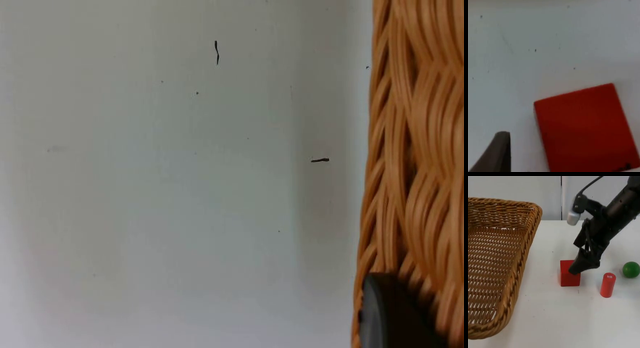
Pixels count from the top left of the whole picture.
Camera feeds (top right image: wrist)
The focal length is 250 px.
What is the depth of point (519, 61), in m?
0.208
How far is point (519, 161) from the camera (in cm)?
18.9
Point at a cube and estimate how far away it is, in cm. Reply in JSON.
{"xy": [585, 129], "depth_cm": 14.3}
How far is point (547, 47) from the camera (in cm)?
21.1
